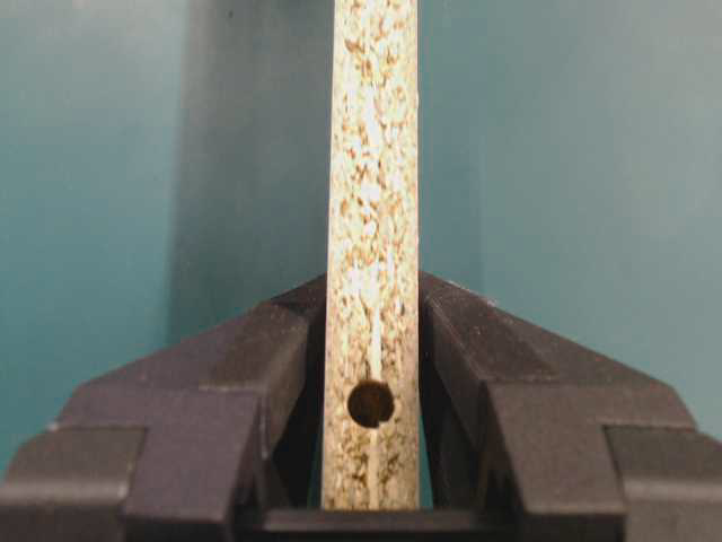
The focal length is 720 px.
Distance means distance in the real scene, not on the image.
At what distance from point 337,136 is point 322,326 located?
0.03m

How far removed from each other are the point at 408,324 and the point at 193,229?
0.248ft

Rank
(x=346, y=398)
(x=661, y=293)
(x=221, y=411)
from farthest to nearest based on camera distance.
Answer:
(x=661, y=293), (x=346, y=398), (x=221, y=411)

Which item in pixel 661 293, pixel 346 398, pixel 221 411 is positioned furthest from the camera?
pixel 661 293

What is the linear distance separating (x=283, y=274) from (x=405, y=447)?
0.07 meters

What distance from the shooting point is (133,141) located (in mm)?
177

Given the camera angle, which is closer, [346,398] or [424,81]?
[346,398]

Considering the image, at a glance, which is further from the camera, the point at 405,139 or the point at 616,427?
the point at 405,139

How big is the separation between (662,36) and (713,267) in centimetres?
6.1

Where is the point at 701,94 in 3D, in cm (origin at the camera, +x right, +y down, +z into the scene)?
(8.9, -4.3, 17.9)

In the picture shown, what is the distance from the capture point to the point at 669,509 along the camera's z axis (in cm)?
7.1

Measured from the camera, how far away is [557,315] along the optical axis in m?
0.13

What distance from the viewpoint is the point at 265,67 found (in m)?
0.18

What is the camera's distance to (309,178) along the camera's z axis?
0.575 feet

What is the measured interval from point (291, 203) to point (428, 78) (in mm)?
47

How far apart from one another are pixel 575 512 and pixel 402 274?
2.21 inches

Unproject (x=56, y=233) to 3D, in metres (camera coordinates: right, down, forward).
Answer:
(-0.070, -0.008, 0.172)

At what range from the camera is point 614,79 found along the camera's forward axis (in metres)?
0.18

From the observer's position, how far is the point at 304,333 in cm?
10.7

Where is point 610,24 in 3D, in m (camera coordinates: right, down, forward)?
(0.068, -0.062, 0.184)

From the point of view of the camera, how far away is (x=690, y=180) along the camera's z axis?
0.572ft

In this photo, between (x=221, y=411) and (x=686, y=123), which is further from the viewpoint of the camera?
(x=686, y=123)

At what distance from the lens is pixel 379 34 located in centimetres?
12.8
